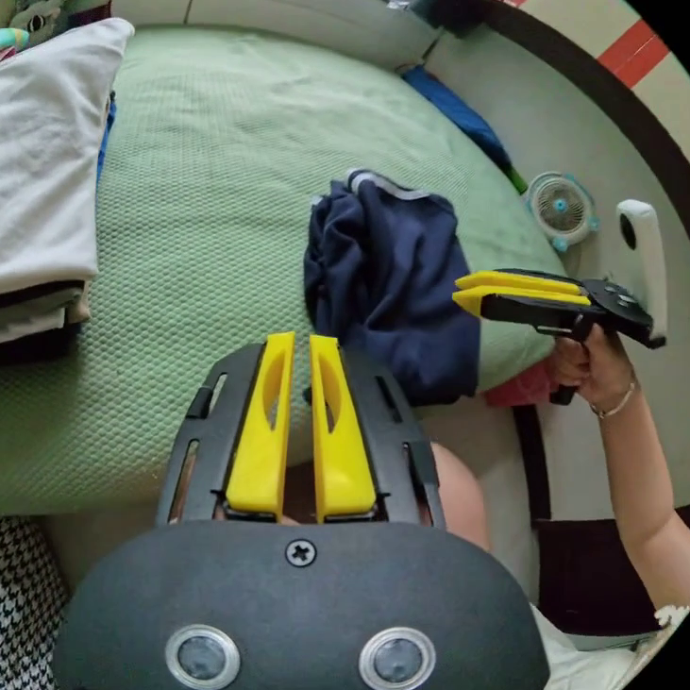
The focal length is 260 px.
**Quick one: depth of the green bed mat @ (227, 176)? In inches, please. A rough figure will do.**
11 in

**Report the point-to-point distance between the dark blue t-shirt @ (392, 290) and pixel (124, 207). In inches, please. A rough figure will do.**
13 in

